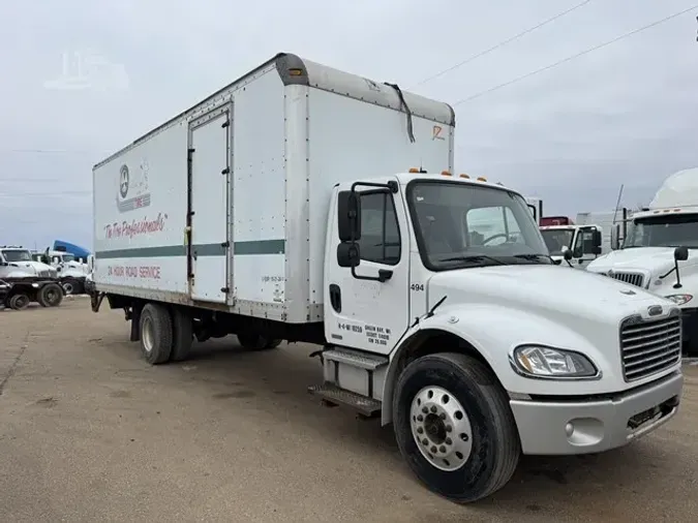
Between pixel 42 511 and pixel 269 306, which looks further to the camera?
pixel 269 306

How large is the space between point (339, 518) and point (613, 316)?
7.18 feet

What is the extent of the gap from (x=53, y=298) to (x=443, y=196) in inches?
866

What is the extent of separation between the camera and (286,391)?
7.16 m

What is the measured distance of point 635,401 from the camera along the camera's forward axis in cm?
354

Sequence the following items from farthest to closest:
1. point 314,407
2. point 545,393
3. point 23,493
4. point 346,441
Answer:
point 314,407 > point 346,441 > point 23,493 > point 545,393

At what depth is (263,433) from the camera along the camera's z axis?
17.8 ft

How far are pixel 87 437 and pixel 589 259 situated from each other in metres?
12.9

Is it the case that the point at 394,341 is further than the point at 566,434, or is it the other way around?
the point at 394,341

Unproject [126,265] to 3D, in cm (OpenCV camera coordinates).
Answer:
(-387, 6, 970)

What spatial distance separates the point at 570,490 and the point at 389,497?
1334 millimetres

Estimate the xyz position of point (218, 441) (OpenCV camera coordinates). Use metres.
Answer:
(-1.21, 1.68, 5.18)

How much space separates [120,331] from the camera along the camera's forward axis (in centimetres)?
1370

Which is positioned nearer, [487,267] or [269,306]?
[487,267]

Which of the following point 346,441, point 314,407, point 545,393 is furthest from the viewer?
point 314,407

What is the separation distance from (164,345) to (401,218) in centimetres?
552

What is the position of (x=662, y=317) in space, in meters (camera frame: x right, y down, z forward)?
(2.21, 0.40, 3.93)

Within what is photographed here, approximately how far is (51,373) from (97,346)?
2753 millimetres

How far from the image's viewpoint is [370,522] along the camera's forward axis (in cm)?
360

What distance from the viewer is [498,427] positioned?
3.54 metres

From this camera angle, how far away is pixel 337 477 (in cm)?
435

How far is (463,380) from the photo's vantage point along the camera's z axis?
12.2ft

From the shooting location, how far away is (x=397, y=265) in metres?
4.52
